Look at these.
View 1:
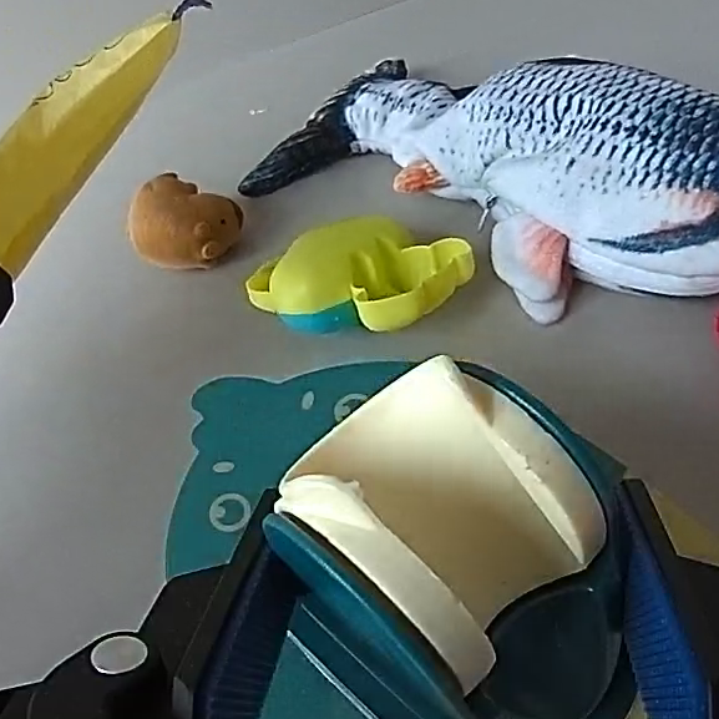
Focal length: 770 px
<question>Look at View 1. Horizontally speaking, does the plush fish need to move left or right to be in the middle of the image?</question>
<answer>Left</answer>
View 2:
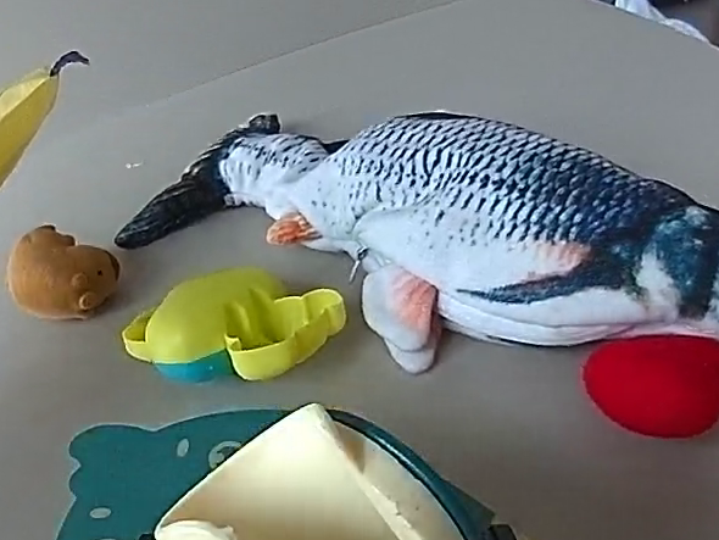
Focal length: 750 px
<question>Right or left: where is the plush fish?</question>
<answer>Right</answer>
